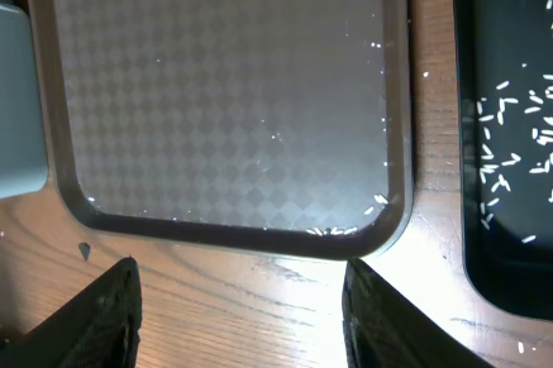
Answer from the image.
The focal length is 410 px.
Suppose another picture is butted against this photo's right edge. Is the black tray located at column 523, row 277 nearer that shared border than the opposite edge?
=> yes
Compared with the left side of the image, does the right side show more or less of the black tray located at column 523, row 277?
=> more
